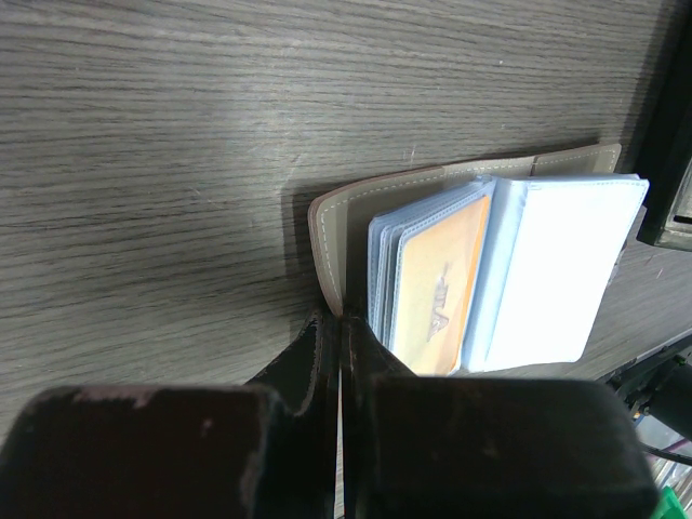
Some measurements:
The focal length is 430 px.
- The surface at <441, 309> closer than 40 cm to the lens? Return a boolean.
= true
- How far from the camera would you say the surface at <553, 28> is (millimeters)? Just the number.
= 151
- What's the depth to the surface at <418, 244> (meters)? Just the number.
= 0.130
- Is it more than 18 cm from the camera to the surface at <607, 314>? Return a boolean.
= true
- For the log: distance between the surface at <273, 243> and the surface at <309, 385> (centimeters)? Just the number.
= 6.0
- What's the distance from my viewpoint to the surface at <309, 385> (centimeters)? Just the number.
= 7.9
